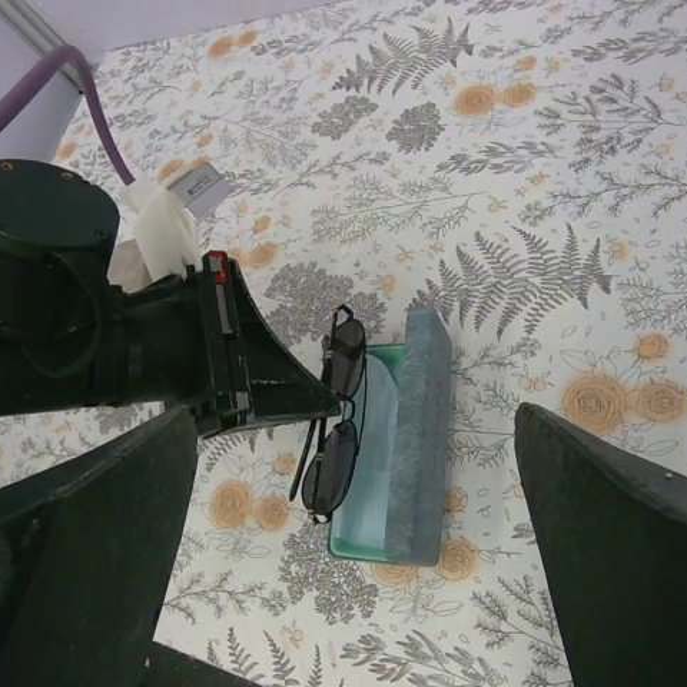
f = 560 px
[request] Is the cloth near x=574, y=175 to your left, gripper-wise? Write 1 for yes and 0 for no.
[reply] 0
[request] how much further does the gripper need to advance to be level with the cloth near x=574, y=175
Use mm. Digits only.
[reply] 322
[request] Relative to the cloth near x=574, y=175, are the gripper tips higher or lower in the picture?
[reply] lower
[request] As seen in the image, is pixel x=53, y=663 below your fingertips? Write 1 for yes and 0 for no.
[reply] 1
